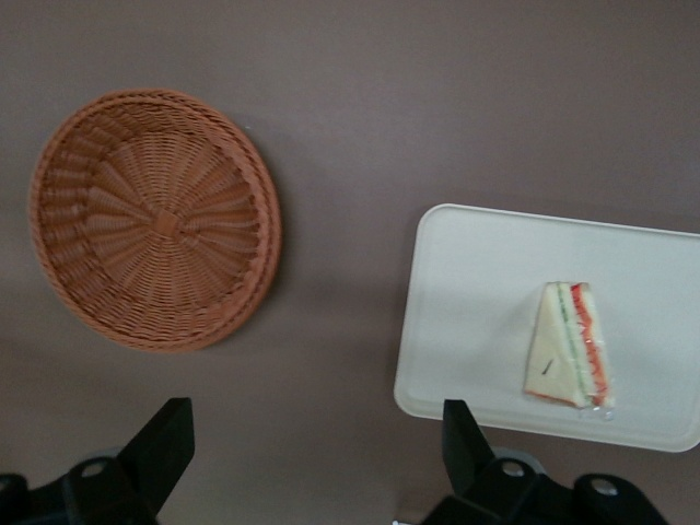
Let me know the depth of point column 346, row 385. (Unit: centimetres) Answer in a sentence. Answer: The range from the camera to point column 346, row 385 is 53.9 centimeters.
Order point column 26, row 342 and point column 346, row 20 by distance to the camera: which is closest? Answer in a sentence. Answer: In the depth comparison of point column 26, row 342 and point column 346, row 20, the closer one is point column 346, row 20.
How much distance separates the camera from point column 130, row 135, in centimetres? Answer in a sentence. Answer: The depth of point column 130, row 135 is 49.5 centimeters.
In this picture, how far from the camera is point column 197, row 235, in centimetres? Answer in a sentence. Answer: In camera coordinates, point column 197, row 235 has a depth of 50.9 centimeters.
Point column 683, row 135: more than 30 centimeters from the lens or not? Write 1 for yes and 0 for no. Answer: 1
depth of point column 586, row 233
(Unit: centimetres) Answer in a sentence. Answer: The estimated depth of point column 586, row 233 from the camera is 48.7 centimeters.
